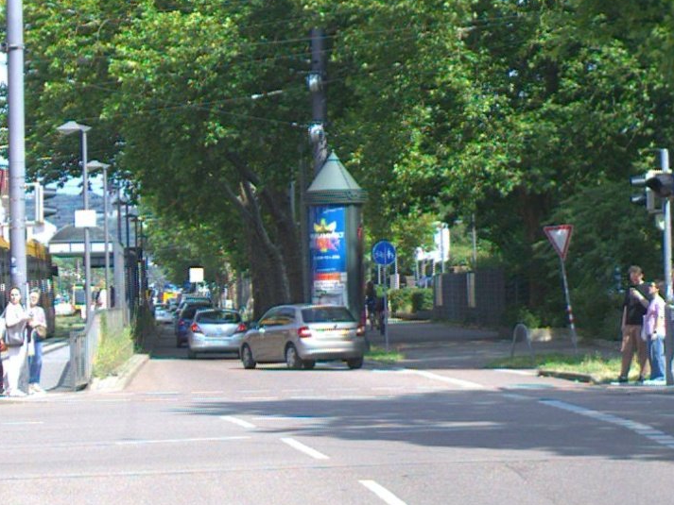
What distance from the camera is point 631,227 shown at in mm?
79327

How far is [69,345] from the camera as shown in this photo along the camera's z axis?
165ft

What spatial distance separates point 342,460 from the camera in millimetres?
28754

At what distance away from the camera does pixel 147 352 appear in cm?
5794

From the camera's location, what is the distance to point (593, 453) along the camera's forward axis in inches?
1170

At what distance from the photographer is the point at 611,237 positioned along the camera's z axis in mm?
79064
